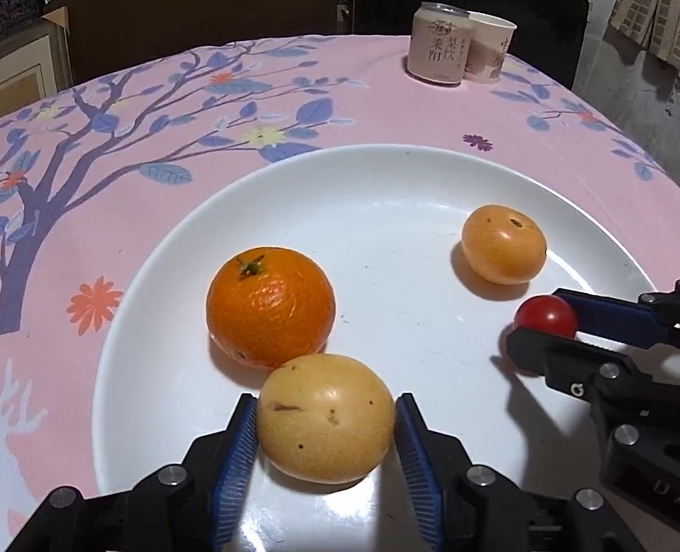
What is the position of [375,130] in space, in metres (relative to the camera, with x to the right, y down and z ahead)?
(0.028, -0.116, 0.285)

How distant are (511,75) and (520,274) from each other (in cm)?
41.7

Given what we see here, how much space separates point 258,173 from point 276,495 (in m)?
0.14

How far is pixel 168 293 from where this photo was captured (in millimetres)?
137

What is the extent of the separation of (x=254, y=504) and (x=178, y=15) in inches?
48.32

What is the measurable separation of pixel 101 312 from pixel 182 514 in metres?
0.13

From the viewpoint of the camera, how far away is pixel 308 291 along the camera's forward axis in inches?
4.92

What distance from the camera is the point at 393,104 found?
321mm

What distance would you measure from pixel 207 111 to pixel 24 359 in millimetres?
249

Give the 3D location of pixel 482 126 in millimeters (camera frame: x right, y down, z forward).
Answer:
(132, -141, 315)

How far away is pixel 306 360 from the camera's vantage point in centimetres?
11.4

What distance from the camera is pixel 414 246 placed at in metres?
0.19

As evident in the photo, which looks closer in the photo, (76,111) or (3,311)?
(3,311)

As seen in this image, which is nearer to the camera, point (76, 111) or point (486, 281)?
point (486, 281)

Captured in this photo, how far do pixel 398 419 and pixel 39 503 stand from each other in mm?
151

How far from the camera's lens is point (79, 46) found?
2.544 feet

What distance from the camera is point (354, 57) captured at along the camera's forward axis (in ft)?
1.30

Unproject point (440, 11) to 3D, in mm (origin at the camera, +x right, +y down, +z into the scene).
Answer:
(107, -280, 316)

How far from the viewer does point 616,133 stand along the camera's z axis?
1.156 feet

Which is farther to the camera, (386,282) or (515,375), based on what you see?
(386,282)

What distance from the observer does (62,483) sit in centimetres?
10.5

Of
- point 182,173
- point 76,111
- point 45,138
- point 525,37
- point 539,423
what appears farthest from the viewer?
point 525,37

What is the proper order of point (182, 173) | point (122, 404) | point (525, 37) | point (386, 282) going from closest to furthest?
1. point (122, 404)
2. point (386, 282)
3. point (182, 173)
4. point (525, 37)
